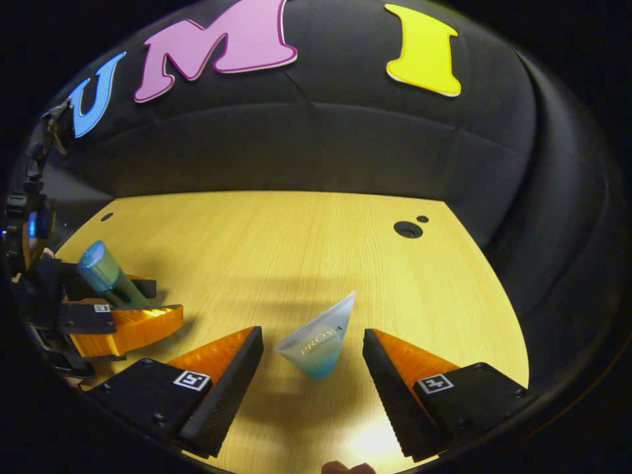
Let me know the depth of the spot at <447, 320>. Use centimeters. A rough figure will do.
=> The spot at <447, 320> sits 20 centimeters from the camera.
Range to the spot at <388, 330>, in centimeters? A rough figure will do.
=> From the viewpoint of this photo, the spot at <388, 330> is 20 centimeters away.
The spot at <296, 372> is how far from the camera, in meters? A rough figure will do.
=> The spot at <296, 372> is at a depth of 0.17 meters.
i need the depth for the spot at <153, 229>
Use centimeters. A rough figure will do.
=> The spot at <153, 229> is at a depth of 38 centimeters.
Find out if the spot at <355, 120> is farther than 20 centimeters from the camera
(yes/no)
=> Yes
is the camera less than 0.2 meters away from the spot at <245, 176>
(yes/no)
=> No
